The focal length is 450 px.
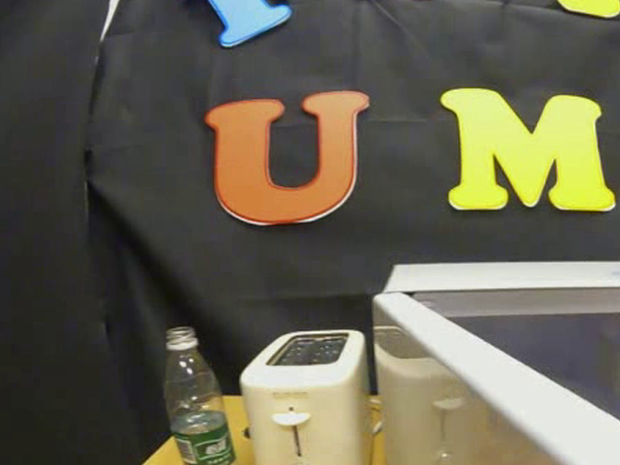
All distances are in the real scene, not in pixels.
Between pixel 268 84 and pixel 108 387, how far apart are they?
73.0cm

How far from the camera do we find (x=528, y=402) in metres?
0.127

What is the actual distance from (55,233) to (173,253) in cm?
24.0

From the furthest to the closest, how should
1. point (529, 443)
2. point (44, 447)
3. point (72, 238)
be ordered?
point (72, 238) > point (44, 447) > point (529, 443)

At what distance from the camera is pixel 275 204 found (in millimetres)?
819

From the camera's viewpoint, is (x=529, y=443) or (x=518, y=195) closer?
(x=529, y=443)

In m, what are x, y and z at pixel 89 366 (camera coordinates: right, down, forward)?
(-0.436, 0.253, 0.738)

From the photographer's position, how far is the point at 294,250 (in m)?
0.805

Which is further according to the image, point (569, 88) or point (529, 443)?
point (569, 88)

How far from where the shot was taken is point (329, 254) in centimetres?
79.7

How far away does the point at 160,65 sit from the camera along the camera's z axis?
876 mm

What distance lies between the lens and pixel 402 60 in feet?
2.694

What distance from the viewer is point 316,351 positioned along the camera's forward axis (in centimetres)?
47.8

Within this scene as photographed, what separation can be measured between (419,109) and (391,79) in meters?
0.092

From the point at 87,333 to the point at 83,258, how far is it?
15.8 centimetres

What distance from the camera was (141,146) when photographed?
852mm

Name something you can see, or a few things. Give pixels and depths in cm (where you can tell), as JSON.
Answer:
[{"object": "toaster", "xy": [305, 409], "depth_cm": 38.5}, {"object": "water bottle", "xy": [199, 422]}, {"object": "door", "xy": [540, 457], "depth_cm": 10.1}]

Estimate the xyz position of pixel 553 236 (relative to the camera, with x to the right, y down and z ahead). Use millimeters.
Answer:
(454, -10, 750)
